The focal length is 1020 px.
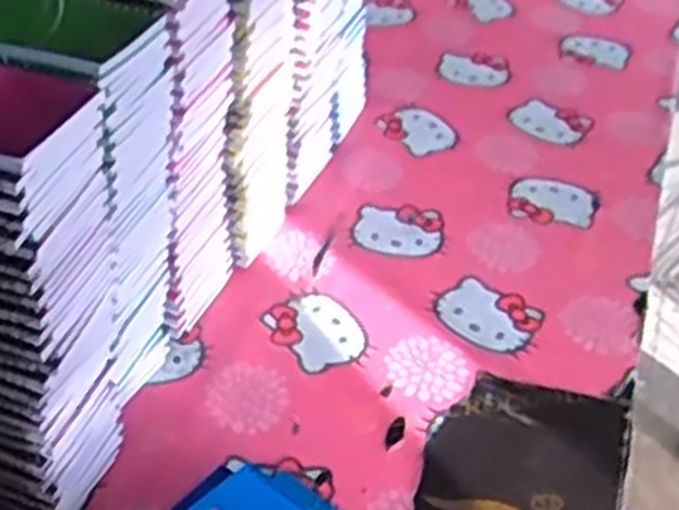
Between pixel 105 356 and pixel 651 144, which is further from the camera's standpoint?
pixel 651 144

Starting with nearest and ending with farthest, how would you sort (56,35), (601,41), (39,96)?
(39,96), (56,35), (601,41)

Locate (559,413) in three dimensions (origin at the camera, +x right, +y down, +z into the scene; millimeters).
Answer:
(162, 117, 772)

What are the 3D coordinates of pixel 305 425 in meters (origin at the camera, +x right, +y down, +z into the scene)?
(-0.025, 0.123, 0.735)

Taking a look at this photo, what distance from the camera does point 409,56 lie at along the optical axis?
1.152 metres

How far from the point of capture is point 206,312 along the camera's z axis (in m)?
0.823

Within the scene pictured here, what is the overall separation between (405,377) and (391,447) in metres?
0.080

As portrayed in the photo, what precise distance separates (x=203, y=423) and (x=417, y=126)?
0.468m

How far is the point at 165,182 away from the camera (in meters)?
0.682

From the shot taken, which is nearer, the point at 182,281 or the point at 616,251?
the point at 182,281

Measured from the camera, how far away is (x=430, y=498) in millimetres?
690

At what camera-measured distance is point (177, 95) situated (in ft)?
2.124

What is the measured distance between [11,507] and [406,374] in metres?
0.307

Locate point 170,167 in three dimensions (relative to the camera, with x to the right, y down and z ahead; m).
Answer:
(-0.115, -0.059, 0.682)

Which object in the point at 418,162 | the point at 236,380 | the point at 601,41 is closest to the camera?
the point at 236,380

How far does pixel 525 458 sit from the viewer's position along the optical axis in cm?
73.4

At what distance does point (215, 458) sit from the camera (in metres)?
0.701

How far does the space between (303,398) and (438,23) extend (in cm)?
65.5

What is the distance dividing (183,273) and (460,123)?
1.439 ft

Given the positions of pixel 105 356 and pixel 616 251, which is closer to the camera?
pixel 105 356

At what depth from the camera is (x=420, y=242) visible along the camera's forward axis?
0.917 m

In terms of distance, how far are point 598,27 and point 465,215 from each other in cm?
49.7

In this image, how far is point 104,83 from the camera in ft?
1.777
